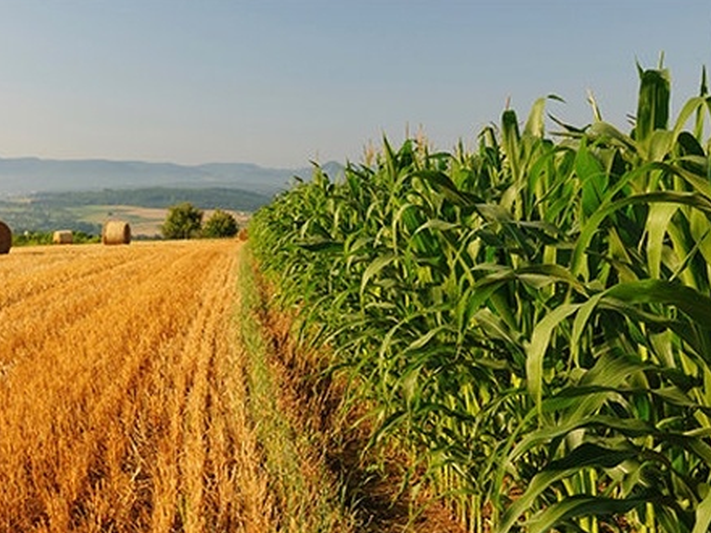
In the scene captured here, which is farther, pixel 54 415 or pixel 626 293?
pixel 54 415

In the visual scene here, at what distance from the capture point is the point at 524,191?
238 centimetres

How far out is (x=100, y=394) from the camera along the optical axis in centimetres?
458

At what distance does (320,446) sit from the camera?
364 cm

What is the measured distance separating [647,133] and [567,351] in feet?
2.46

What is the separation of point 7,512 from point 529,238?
98.1 inches

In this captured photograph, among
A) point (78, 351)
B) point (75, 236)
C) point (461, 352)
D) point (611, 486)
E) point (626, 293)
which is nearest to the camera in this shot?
point (626, 293)

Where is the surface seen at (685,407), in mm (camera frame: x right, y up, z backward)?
(742, -318, -1531)

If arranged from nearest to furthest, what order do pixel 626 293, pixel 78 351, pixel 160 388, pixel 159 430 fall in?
pixel 626 293 < pixel 159 430 < pixel 160 388 < pixel 78 351

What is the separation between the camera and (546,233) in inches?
72.3

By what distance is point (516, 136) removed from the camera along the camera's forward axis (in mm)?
2463

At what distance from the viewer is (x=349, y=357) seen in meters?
4.27

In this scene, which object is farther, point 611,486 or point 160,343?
point 160,343

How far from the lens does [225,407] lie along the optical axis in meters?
4.22

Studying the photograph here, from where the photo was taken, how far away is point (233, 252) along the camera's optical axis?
23124mm

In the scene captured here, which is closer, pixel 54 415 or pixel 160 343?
pixel 54 415

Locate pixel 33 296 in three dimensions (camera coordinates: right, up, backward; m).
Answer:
(-5.21, -0.48, -10.51)

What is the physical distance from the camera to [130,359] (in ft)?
18.2

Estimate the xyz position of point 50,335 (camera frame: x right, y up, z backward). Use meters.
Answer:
(-3.24, -0.73, -6.94)

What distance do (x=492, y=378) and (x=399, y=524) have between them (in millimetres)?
1042

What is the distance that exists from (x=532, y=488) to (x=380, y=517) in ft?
6.08

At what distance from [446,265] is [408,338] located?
1.52 feet

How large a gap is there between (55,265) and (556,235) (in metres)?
16.9
